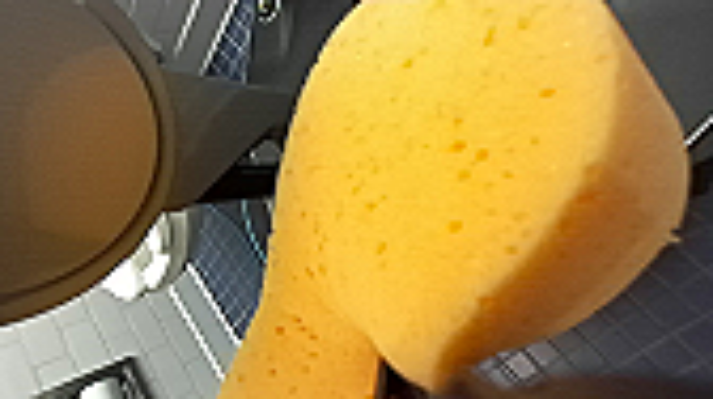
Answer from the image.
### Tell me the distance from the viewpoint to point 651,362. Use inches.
22.9 in

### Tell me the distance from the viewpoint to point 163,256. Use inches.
27.2 in

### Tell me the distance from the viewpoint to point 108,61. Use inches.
5.1 in

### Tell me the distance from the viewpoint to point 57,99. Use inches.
4.8 in

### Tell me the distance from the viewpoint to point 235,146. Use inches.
8.7 in

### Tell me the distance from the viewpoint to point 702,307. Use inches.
21.4 in

